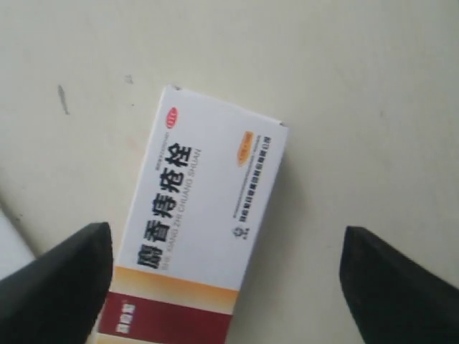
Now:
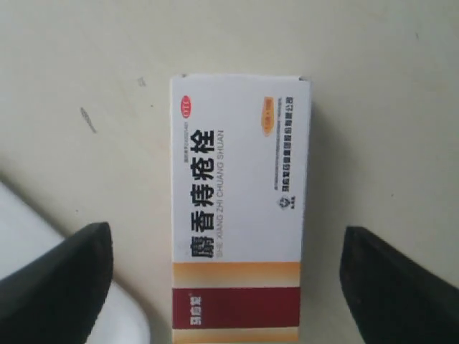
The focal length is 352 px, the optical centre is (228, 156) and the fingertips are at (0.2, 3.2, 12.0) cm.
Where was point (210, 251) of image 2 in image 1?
[156, 262]
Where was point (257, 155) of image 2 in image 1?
[226, 181]
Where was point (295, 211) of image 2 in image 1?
[246, 241]
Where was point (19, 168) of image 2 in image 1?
out of view
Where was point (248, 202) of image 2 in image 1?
[205, 223]
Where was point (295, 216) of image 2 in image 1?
[245, 246]
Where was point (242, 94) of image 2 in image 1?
[227, 123]
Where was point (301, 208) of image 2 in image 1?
[252, 240]
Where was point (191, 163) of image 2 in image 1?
[161, 173]
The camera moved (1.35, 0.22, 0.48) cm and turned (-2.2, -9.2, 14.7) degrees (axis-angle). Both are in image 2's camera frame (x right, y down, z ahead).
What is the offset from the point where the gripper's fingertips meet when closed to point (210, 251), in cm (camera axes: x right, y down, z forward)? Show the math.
In image 1: (156, 262)
Lens distortion: small
Corrected for the turn = (156, 262) rotated by (2.2, 9.2, -14.7) degrees = (240, 253)
Shift in x = 240 - 210 = 30 px
Pixels from centre = 240 - 228 = 12 px
Depth = (focal length * move right - pixels from centre * move ahead) / shift = (352 * 1.35 - 12 * 0.48) / 30 = (475.2 - 5.76) / 30 = 469.44 / 30 = 15.6 cm
Right of the camera = (x - centre x) * depth / focal length = (210 - 228) * 15.6 / 352 = -0.8 cm
Down from the camera = (y - centre y) * depth / focal length = (251 - 156) * 15.6 / 352 = 4.2 cm
From the fingertips = (right, down, depth) - fingertips = (-0.8, 4.2, 15.6) - (0.2, 3.2, 12.0) = (-1.0, 1.0, 3.6) cm
Between the fingers? no
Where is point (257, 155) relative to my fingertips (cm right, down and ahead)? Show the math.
In image 1: (226, 181)
Lens distortion: small
Corrected for the turn = (226, 181) rotated by (2.2, 9.2, -14.7) degrees = (287, 160)
Shift in x = 287 - 257 = 30 px
Pixels from centre = 287 - 228 = 59 px
Depth = (focal length * move right - pixels from centre * move ahead) / shift = (352 * 1.35 - 59 * 0.48) / 30 = (475.2 - 28.32) / 30 = 446.88 / 30 = 14.9 cm
Right of the camera = (x - centre x) * depth / focal length = (257 - 228) * 14.9 / 352 = 1.2 cm
Down from the camera = (y - centre y) * depth / focal length = (155 - 156) * 14.9 / 352 = 0.0 cm
From the fingertips = (right, down, depth) - fingertips = (1.2, 0.0, 14.9) - (0.2, 3.2, 12.0) = (1.0, -3.2, 2.9) cm
Between the fingers? no
